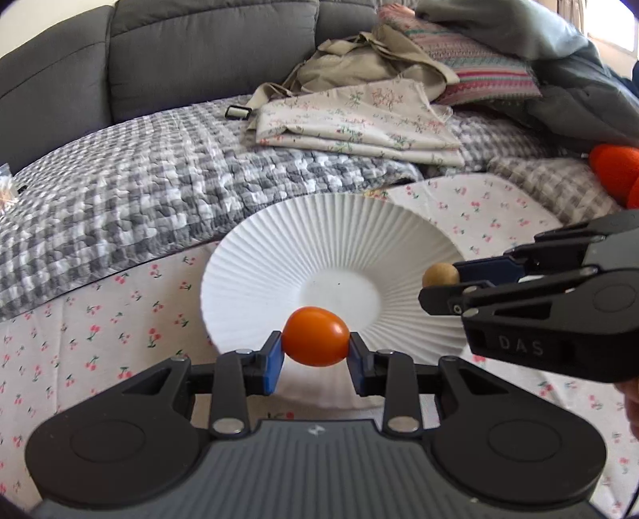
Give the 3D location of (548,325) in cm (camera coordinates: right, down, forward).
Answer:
(7.2, 1.8, 7.0)

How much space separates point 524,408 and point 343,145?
14.04 inches

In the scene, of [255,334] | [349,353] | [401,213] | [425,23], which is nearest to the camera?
[349,353]

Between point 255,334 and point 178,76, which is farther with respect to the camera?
point 178,76

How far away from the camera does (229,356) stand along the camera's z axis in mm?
97

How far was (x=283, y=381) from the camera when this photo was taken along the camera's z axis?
0.166 metres

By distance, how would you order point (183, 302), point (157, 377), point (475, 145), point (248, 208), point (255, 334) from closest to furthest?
1. point (157, 377)
2. point (255, 334)
3. point (183, 302)
4. point (248, 208)
5. point (475, 145)

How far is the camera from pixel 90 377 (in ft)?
0.627

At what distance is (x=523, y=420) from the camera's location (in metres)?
0.051

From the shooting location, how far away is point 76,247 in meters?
0.251

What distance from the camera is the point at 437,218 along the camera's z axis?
1.069 feet

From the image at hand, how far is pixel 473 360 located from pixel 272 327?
0.525ft

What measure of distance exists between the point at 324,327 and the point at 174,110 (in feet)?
2.238

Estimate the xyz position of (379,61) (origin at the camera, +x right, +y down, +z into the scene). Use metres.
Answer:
(0.137, -0.447, 0.520)

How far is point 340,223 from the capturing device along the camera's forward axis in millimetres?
283

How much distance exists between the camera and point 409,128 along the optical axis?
415 millimetres

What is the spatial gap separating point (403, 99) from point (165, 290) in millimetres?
480

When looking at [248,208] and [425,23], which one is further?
[425,23]

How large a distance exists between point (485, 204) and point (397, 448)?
1.207 ft

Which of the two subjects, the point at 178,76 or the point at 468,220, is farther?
the point at 178,76

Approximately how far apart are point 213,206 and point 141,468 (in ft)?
0.953

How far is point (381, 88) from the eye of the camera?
45.7 centimetres

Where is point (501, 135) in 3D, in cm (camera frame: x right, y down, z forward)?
(36.7, -26.2, 46.0)
